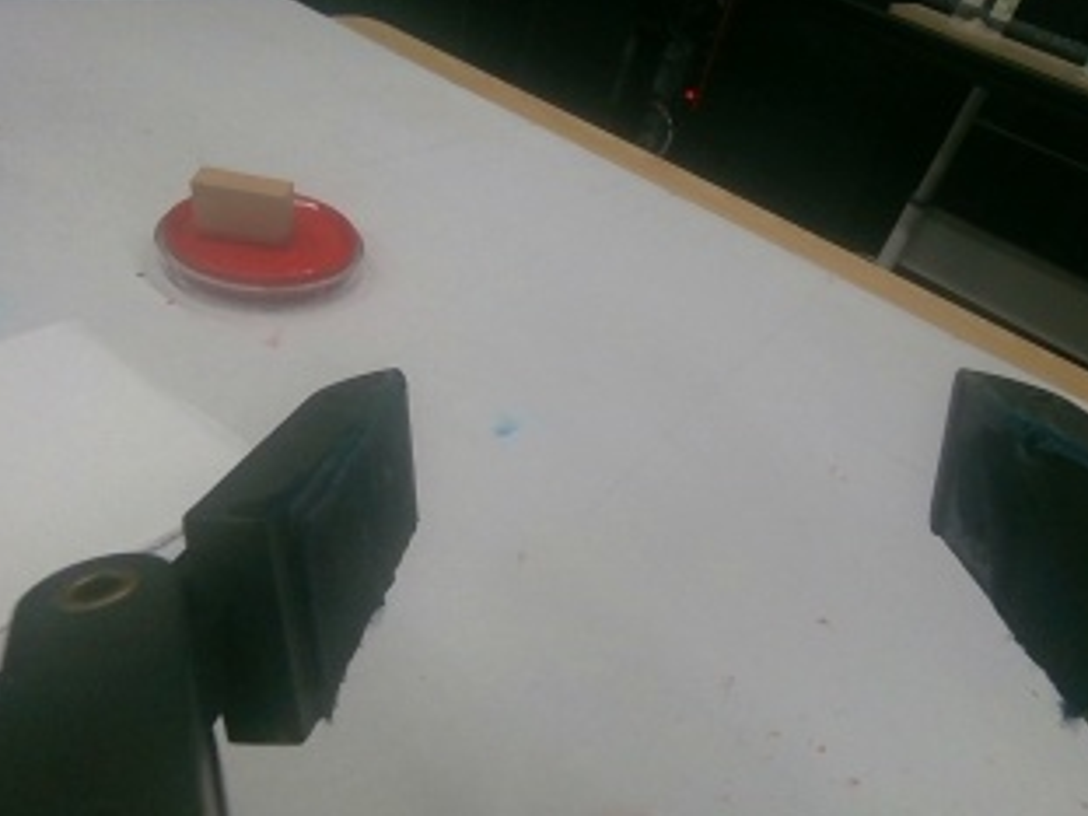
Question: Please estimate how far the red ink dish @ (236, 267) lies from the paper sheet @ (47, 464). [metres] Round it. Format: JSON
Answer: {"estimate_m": 0.10}

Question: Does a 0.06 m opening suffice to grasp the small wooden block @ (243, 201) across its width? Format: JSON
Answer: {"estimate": true}

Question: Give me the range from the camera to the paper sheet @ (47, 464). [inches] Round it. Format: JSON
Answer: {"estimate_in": 9}

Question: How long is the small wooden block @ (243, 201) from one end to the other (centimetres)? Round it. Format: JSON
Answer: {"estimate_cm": 4}

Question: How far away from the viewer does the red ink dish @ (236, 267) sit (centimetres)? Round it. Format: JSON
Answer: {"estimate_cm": 29}

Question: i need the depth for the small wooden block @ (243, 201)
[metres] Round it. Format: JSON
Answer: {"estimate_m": 0.30}

